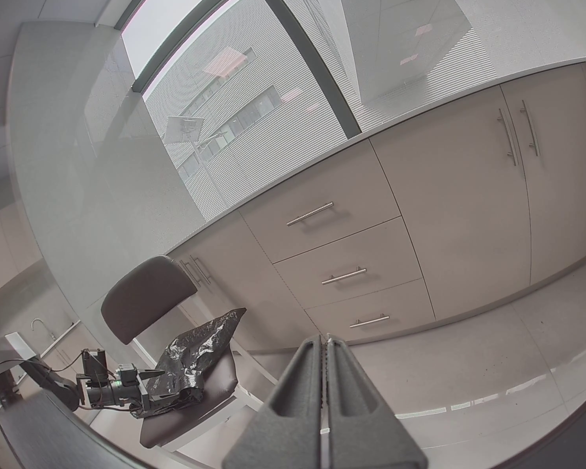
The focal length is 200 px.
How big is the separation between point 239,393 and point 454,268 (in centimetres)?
69.9

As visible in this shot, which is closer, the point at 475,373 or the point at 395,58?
the point at 475,373

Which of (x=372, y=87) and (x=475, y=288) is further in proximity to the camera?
(x=372, y=87)

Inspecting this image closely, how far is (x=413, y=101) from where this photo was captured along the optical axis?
2.342 ft

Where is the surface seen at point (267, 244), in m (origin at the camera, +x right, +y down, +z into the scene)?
(-0.084, 0.034, 0.676)

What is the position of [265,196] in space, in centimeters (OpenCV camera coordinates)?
(-8.4, -11.1, 60.0)

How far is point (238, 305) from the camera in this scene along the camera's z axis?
89.1 cm

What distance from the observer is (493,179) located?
0.35 m

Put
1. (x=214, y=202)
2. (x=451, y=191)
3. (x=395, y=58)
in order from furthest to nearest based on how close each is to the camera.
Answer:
(x=214, y=202) > (x=395, y=58) > (x=451, y=191)

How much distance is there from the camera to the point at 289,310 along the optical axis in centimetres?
79.1

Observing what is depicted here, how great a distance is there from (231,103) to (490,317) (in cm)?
156.8

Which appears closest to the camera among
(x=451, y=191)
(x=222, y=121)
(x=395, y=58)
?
(x=451, y=191)

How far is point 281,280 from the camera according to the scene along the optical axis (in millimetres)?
729

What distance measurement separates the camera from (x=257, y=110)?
95.1 cm

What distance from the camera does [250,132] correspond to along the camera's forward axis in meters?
1.02

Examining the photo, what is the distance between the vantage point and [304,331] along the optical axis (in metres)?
0.82

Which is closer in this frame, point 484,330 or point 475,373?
point 475,373

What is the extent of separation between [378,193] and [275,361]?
40.61 inches

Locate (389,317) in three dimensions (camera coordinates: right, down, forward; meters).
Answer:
(0.339, 0.299, 0.647)

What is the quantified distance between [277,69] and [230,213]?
2.409ft

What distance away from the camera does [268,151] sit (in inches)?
40.75

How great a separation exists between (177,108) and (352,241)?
4.479 feet

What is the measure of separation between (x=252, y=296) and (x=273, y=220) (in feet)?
1.22
